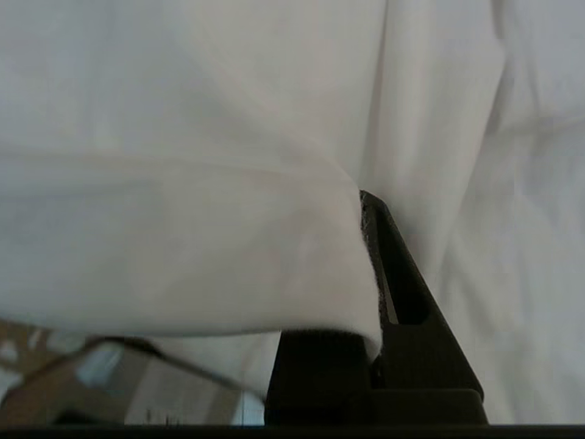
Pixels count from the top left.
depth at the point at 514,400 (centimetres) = 23.1
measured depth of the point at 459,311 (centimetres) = 24.1
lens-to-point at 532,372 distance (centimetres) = 23.2
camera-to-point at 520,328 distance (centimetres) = 23.8
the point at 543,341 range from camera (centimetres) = 23.6
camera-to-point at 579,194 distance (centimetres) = 26.5
